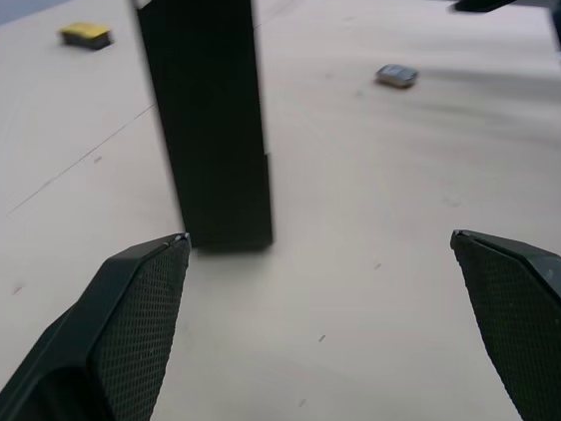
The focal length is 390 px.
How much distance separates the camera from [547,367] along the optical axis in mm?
65

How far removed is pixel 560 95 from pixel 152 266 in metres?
0.480

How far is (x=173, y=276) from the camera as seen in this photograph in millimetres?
92

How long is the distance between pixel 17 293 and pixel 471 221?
287 millimetres

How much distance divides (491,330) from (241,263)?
175mm

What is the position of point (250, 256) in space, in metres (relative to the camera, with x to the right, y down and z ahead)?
(-0.020, 0.029, 0.248)

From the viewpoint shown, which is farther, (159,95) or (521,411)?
(159,95)

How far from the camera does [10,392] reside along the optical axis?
55mm

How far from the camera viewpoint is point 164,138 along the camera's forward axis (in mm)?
194

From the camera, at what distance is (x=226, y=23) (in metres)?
0.161

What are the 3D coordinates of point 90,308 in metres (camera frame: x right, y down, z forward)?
(-0.031, 0.016, 0.064)

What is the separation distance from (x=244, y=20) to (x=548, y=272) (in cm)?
14.2

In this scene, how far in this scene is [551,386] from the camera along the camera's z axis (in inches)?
2.55

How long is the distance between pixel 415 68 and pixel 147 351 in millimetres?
473

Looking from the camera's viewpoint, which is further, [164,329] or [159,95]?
[159,95]

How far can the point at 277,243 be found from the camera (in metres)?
0.255

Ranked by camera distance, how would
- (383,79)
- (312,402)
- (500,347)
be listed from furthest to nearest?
(383,79) > (312,402) > (500,347)

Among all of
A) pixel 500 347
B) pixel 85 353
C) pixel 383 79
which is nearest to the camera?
pixel 85 353

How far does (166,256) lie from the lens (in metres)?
0.088

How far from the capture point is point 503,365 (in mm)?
78

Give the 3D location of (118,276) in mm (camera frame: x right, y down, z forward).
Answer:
(-29, 12, 71)

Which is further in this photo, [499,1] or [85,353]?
[499,1]
